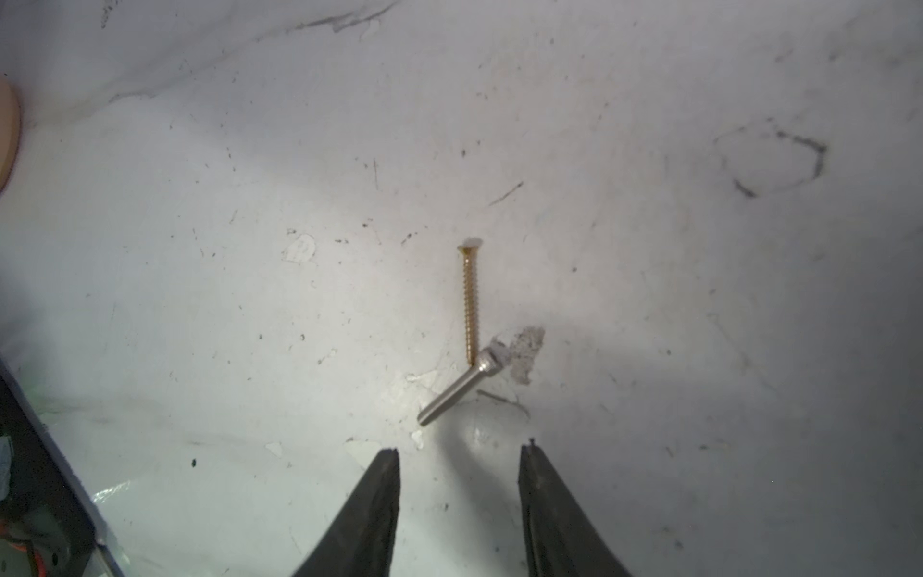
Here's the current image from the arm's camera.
Looking at this frame, how far are the fingertips from the brass screw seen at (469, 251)?
Roughly 0.062 meters.

